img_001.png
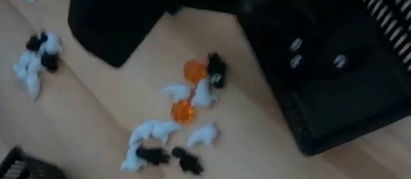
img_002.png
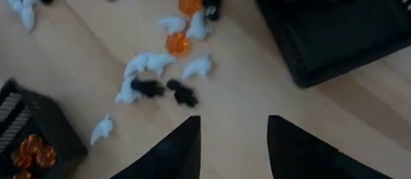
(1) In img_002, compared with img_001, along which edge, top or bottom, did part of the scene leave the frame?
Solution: top
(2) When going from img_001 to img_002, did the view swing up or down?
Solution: down
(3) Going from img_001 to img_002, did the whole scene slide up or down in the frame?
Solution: up
